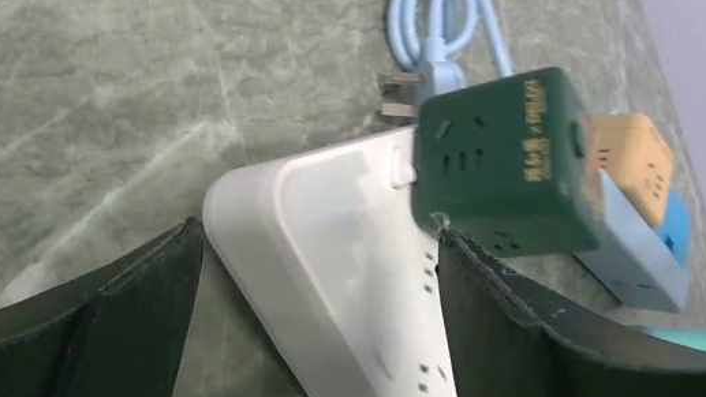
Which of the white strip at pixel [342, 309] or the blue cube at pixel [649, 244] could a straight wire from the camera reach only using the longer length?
the blue cube
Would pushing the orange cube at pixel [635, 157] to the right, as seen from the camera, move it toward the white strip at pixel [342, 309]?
no
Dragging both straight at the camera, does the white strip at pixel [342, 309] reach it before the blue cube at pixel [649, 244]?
yes
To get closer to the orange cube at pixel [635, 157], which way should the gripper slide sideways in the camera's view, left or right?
right
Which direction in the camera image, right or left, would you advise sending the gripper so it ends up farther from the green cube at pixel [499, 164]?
left
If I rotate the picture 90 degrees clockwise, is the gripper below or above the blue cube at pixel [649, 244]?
above
